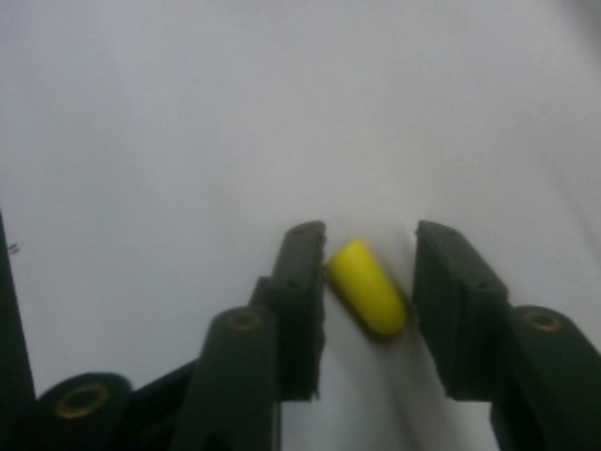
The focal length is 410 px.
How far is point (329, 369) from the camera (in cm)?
11.0
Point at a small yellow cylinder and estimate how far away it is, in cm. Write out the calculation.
Pixel: (367, 286)
Edges: (338, 252), (398, 333)
Apparent size = sqrt((398 - 338)^2 + (333 - 252)^2) = 101 px
Physical size ≈ 2.8 cm
Depth = focal length * physical size / apparent size = 410 * 2.8 / 101 = 11.4 cm
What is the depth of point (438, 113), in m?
0.129
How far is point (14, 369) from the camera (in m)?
0.113
